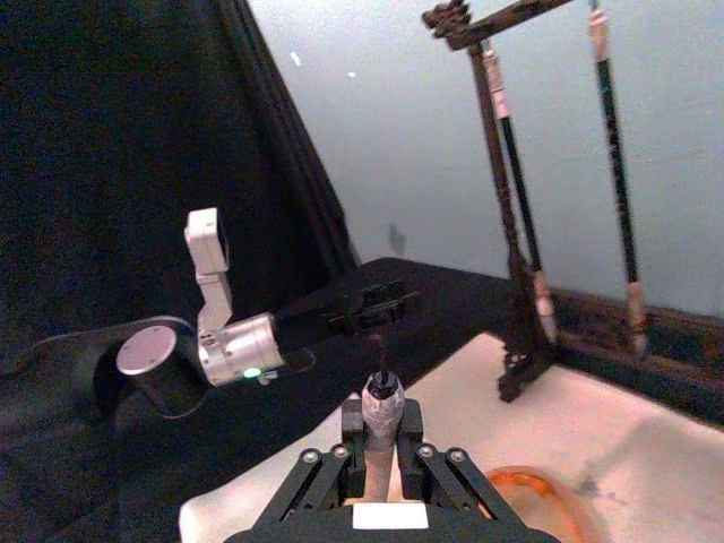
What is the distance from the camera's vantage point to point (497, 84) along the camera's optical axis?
341mm

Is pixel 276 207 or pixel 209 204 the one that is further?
pixel 276 207

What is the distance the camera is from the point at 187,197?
0.937 metres

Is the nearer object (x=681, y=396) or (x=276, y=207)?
(x=681, y=396)

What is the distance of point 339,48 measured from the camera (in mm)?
778

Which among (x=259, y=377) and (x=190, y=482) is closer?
(x=259, y=377)

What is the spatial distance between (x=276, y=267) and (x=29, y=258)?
0.475m

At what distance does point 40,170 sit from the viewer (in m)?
0.797

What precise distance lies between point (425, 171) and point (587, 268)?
1.002ft

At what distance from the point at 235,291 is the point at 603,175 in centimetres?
76.7

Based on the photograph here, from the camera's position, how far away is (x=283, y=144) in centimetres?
101.9

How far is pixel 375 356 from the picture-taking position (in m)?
0.618

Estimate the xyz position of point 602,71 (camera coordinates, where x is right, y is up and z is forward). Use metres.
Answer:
(0.150, 0.124, 0.273)

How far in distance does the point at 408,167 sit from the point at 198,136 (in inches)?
18.41

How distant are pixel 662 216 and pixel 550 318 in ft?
0.594

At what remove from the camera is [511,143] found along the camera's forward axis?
358 millimetres

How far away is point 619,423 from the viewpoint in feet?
1.242

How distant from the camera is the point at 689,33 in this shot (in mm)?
371

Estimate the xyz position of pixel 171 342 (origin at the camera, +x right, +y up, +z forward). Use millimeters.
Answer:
(-179, -67, 423)

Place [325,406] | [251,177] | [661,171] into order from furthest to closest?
[251,177] → [325,406] → [661,171]

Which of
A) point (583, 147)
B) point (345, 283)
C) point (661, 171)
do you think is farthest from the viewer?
point (345, 283)

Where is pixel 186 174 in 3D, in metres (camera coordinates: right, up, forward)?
(-0.364, 0.204, 0.933)

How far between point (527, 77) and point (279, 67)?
64.9 centimetres
